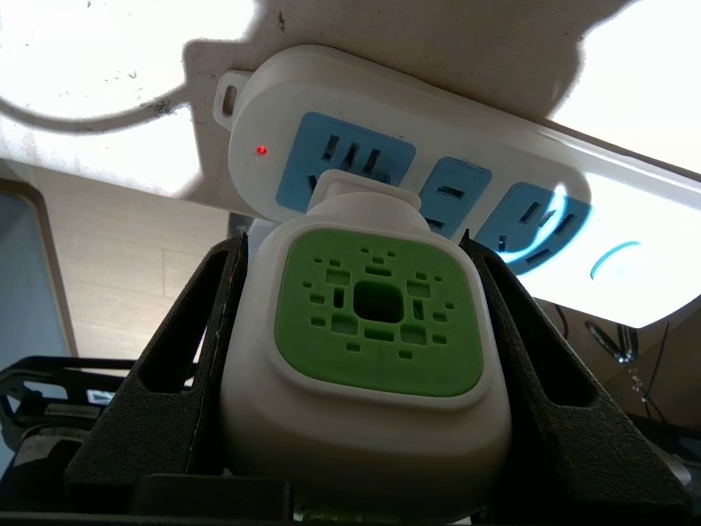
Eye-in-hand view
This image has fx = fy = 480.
**What's the distance from my viewpoint to point (425, 115)? Use a full sentence.**
By my estimate, point (425, 115) is 0.132 metres from the camera.

**Which has the lower depth value, point (656, 296) or the white power strip at (499, 142)? Use a full sentence.**
Between the white power strip at (499, 142) and point (656, 296), the nearer to the camera turns out to be the white power strip at (499, 142).

**Between point (425, 115) and point (125, 267), how far is it? Use a full sentence.**
A string stretched from point (125, 267) to point (425, 115) would measure 1.429 metres.

**I'd like the distance from the camera to the lit red light at (261, 150). Use a full sentence.**
The estimated depth of the lit red light at (261, 150) from the camera is 0.136 metres.

